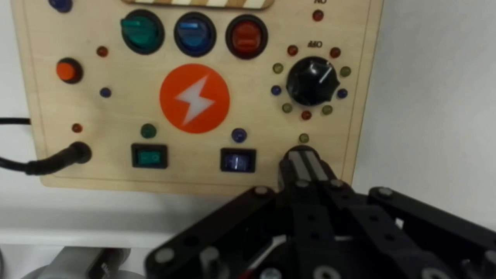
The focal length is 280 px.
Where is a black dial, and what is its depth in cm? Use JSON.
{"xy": [312, 81], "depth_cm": 14.2}
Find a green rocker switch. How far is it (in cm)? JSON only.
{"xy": [149, 157], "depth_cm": 16.8}
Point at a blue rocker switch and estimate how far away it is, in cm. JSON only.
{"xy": [238, 161], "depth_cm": 16.7}
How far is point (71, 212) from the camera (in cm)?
20.9
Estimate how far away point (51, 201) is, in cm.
21.0
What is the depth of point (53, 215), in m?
0.205
